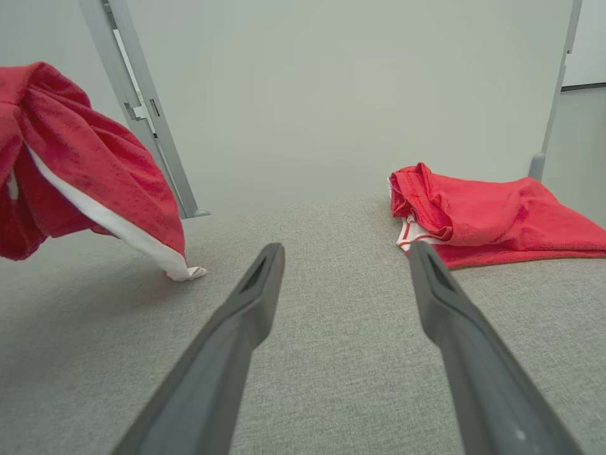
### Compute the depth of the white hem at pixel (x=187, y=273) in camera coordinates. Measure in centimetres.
The white hem at pixel (x=187, y=273) lies at roughly 30.5 centimetres from the camera.

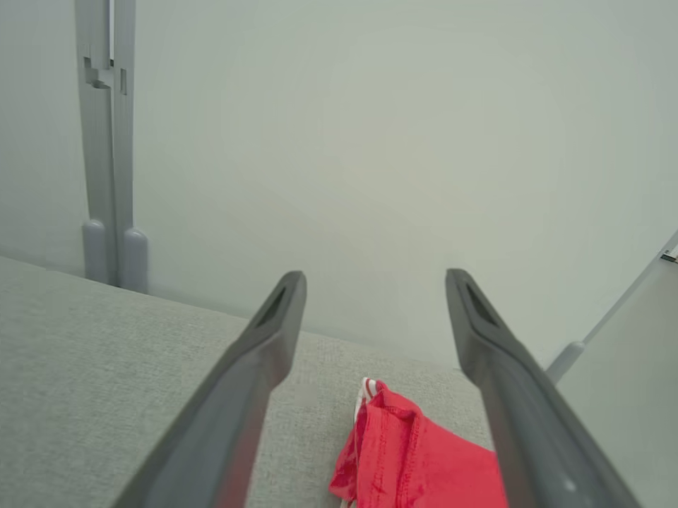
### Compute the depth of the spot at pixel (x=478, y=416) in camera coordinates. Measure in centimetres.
The spot at pixel (x=478, y=416) lies at roughly 34.8 centimetres from the camera.

